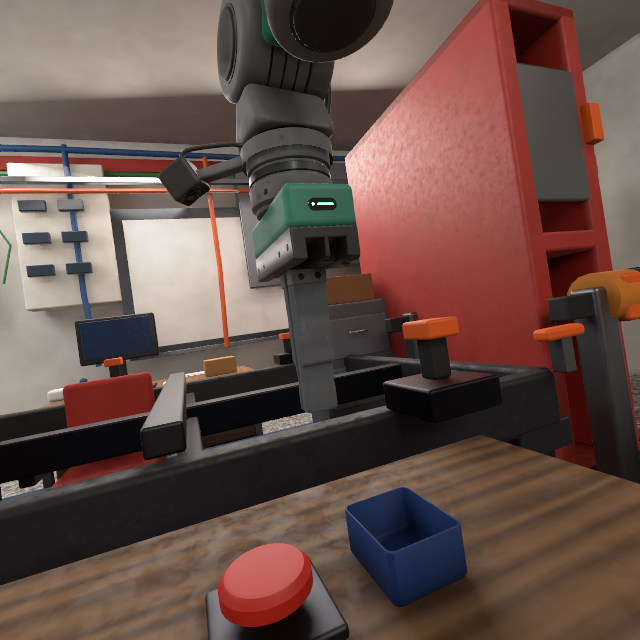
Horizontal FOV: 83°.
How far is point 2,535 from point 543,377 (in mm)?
1479

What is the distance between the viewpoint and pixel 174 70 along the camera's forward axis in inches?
134.76

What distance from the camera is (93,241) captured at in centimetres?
406.8

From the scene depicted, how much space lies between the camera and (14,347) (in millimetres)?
3950

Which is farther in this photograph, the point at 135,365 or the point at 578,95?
the point at 135,365

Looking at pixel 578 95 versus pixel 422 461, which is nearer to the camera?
pixel 422 461

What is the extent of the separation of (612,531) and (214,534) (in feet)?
1.82

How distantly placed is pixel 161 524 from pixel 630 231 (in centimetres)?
535.4

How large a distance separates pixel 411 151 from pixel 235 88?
8.061 ft

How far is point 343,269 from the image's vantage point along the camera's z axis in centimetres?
539.9

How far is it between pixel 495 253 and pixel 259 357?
3.56m

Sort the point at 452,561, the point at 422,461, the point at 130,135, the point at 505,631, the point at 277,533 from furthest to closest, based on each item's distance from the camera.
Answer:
the point at 130,135
the point at 422,461
the point at 277,533
the point at 452,561
the point at 505,631

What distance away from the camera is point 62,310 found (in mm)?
4126

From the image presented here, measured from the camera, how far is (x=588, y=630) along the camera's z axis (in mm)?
325

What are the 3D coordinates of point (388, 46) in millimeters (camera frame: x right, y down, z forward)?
(669, -2669, 3510)

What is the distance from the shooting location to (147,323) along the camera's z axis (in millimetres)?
3439

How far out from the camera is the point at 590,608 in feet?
1.14

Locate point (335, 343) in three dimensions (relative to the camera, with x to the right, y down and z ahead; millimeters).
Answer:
(119, 181, 2769)

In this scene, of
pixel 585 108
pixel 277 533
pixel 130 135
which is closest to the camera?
pixel 277 533

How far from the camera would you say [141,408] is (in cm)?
204.8

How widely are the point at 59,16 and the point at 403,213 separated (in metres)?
3.00

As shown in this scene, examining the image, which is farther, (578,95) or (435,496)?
(578,95)

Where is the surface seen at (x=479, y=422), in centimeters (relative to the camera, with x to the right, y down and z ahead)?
(49.1, 31.6, 110.8)
